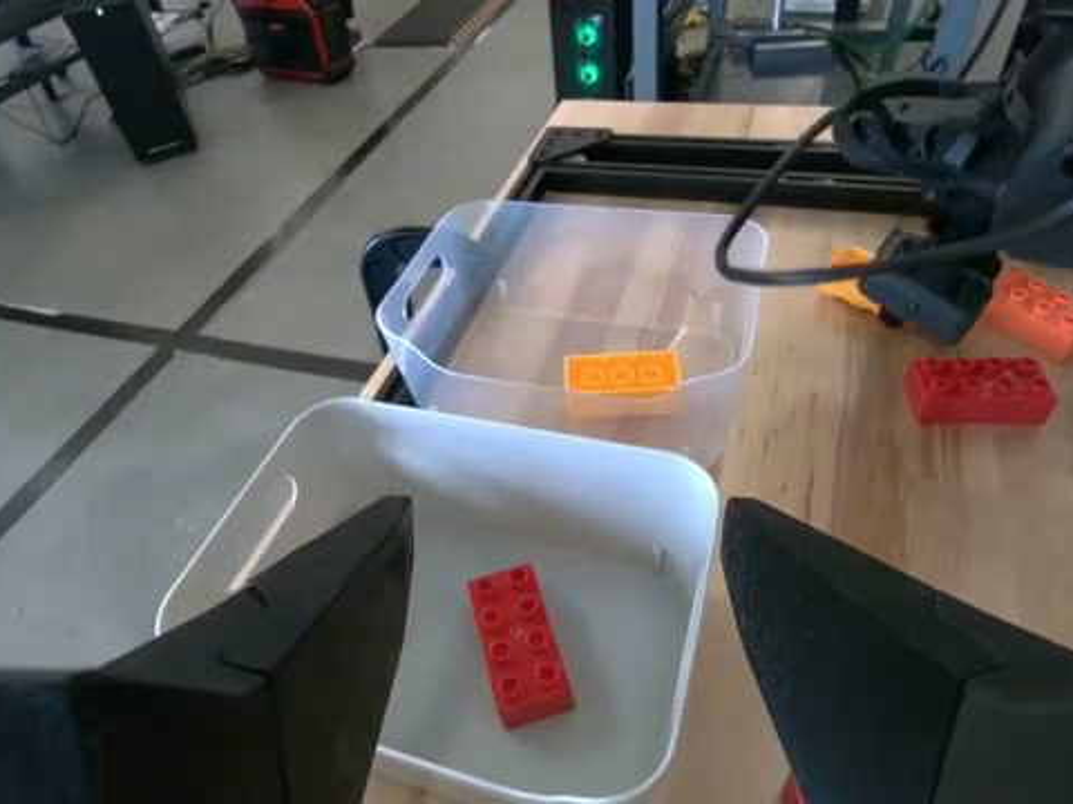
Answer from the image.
**Question:** Is the red brick @ (521, 639) too wide for fingers limited to a 0.06 meters opening? Return a boolean.
**Answer:** false

**Question:** Which vertical direction in the image is the red brick @ (521, 639) from the orange brick @ (622, 371)? Answer up or down.
**Answer:** down

